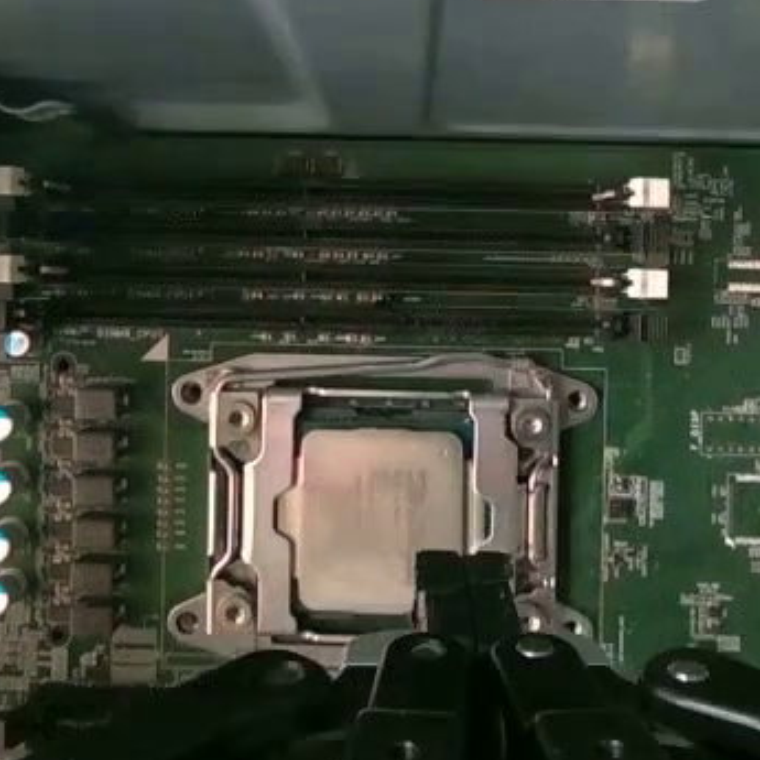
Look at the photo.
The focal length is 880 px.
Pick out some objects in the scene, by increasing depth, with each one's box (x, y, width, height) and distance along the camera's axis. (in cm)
metal CPU socket bracket: [167, 352, 432, 313], 20.6 cm
black RAM slot: [37, 260, 580, 33], 21.0 cm

